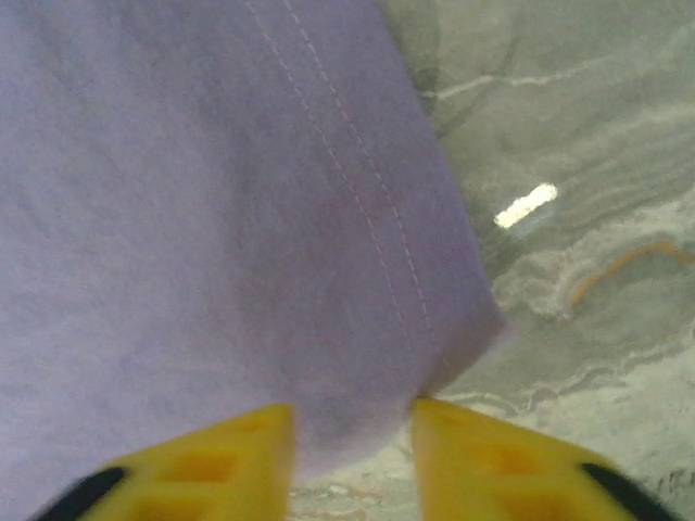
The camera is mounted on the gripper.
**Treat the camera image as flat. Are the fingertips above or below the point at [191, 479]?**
above

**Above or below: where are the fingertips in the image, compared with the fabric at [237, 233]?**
below

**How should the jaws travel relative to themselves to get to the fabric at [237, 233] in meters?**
0.026 m left, 0.036 m up, 0.021 m forward

